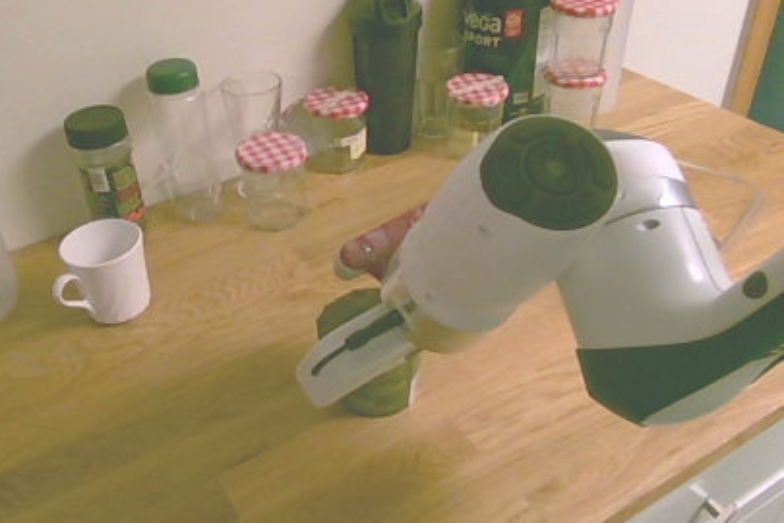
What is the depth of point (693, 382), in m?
0.40
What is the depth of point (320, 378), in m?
0.53
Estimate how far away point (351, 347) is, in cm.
49.7
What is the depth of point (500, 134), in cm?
41.1
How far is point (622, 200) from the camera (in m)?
0.41
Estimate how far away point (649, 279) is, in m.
0.42
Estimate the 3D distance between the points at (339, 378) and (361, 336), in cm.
3.6
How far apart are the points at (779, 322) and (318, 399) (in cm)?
29.7
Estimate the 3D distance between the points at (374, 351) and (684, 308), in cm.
19.6
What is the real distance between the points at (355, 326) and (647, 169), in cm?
21.0
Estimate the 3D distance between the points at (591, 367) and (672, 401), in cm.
4.9
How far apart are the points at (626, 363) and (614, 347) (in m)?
0.01
